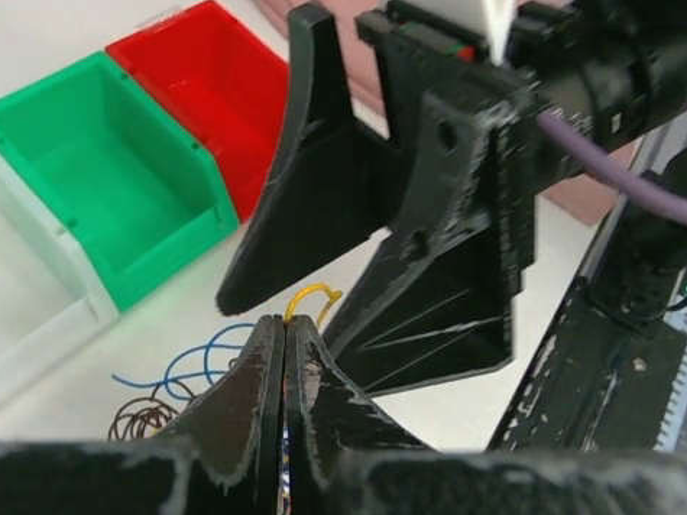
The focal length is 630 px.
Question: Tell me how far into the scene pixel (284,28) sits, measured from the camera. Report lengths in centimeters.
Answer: 65.7 cm

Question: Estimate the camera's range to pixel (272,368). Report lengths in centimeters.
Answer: 10.4 cm

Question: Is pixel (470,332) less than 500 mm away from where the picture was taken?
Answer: yes

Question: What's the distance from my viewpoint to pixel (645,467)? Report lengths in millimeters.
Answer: 34 mm

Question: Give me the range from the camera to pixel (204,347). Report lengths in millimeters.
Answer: 482 mm

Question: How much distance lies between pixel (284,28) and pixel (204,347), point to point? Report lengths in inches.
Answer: 14.3 in

